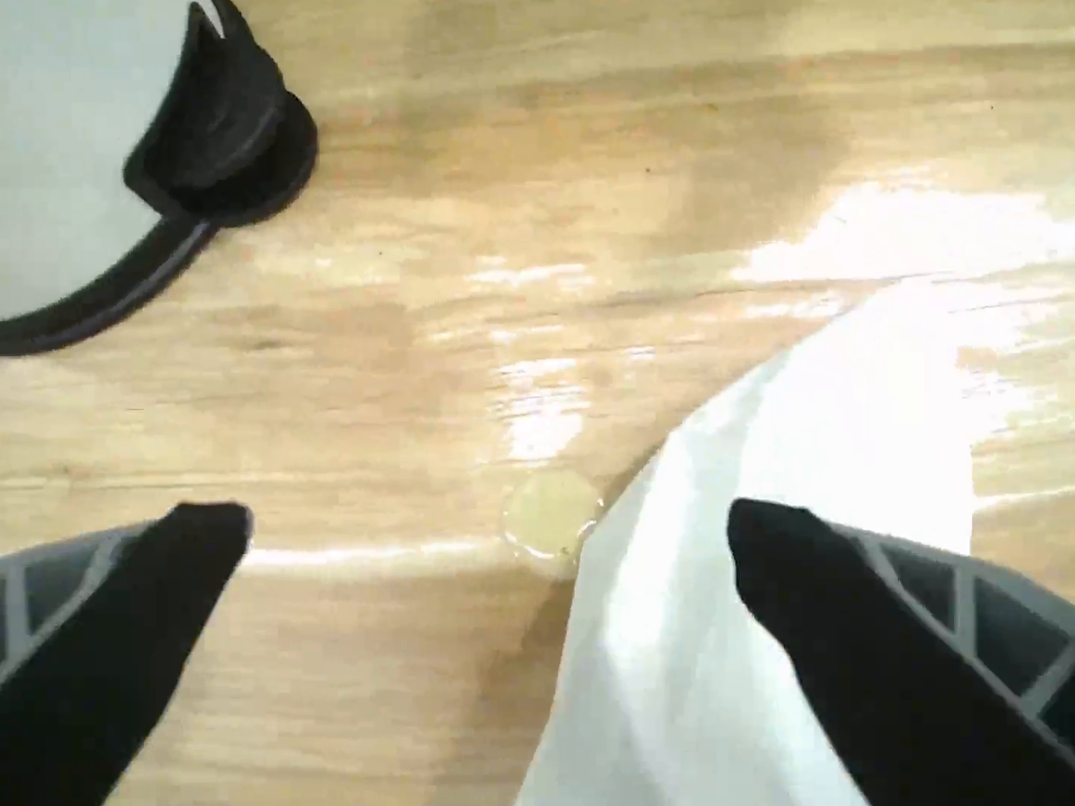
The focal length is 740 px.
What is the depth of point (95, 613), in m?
0.075
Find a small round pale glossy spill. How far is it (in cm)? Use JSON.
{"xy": [554, 508], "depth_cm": 22.6}
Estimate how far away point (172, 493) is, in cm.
24.1
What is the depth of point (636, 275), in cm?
24.7
